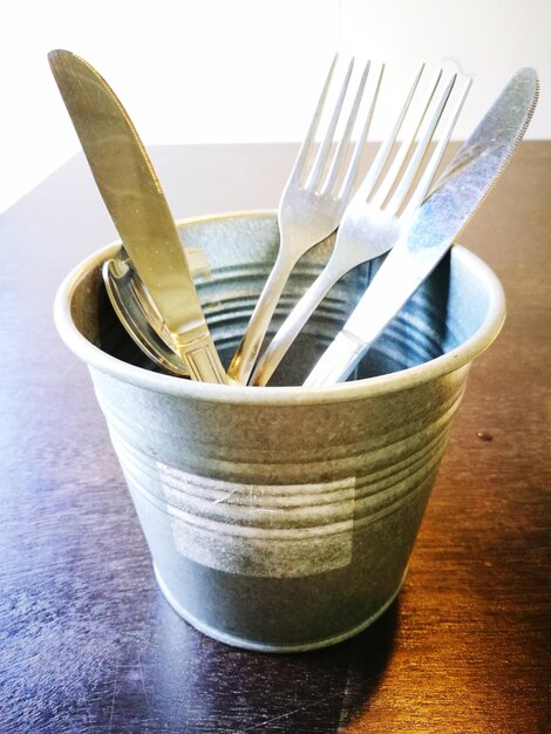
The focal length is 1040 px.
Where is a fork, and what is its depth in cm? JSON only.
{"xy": [310, 203], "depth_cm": 39.5}
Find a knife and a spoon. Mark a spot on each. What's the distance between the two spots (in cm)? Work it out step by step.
Knife: at (137, 209), depth ≈ 32.4 cm
Spoon: at (140, 313), depth ≈ 34.5 cm
Difference across the image ≈ 3.1 cm
Depth difference = 34.5 − 32.4 = 2.1 cm
Straight-line distance = √(difference across the image² + depth difference²) = √(3.1² + 2.1²) = 3.7 cm
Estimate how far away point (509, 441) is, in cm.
42.1
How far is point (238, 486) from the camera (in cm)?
29.2
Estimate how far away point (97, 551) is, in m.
0.377
